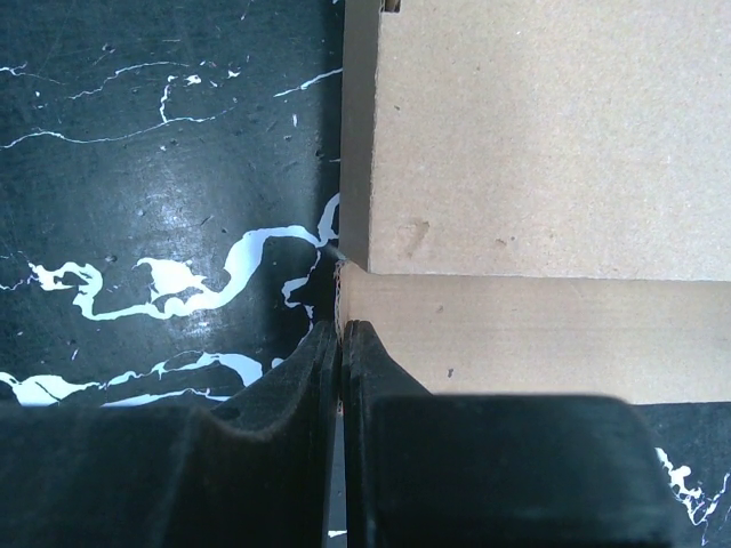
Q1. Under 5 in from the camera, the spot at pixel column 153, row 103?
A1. No

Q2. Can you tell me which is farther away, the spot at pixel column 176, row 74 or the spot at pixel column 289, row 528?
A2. spot at pixel column 176, row 74

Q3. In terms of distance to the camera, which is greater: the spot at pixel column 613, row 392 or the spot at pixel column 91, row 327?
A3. spot at pixel column 613, row 392

